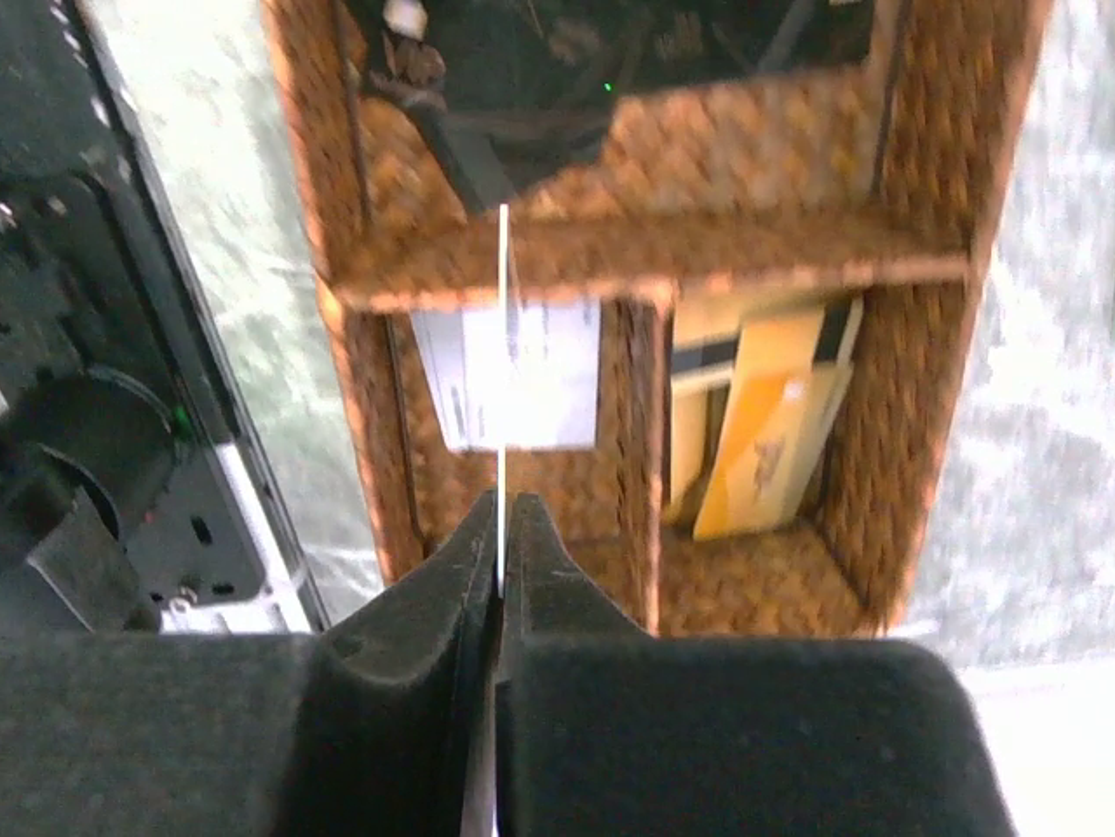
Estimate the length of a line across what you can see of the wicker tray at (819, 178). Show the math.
True size ≈ 14.5 cm
Opposite edges: (515, 236), (967, 344)
Size in pixels = √((967 − 515)² + (344 − 236)²) = 465 px
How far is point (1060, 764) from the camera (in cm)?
41.9
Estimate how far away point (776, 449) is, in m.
0.318
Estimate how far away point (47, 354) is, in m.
0.292
